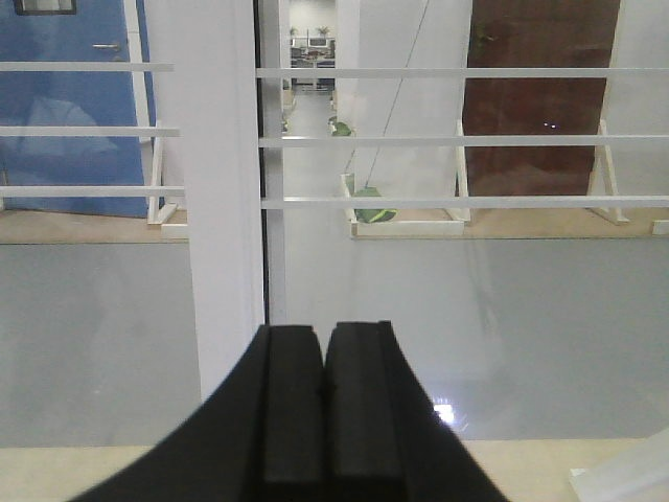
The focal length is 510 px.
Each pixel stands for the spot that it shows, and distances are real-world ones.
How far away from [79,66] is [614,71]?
0.530 metres

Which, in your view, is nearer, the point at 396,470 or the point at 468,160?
the point at 396,470

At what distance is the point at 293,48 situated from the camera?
0.543 m

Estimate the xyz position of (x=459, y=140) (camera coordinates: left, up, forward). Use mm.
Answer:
(-141, 88, 522)

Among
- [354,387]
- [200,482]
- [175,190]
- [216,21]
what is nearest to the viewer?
[200,482]

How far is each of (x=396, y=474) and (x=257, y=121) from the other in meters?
0.453

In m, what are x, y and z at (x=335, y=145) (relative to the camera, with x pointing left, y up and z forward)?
(-0.017, 0.088, 0.550)

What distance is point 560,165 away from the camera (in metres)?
0.540

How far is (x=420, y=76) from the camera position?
0.515 metres

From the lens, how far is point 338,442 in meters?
0.077

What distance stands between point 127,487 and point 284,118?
0.517 metres

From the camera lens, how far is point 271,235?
577 mm

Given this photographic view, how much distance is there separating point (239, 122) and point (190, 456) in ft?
1.452

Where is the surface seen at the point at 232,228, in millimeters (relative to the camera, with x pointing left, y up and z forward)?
(87, 0, 516)

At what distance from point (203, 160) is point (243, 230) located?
0.081 metres

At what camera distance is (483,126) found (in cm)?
52.8

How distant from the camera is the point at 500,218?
57.0 cm

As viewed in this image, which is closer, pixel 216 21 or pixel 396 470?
pixel 396 470

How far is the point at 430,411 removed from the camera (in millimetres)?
83

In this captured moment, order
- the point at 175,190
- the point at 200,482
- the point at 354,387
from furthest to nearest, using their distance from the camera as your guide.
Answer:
the point at 175,190 > the point at 354,387 > the point at 200,482

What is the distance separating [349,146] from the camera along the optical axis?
549 millimetres

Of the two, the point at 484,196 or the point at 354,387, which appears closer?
the point at 354,387

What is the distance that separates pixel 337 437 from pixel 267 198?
1.613 ft
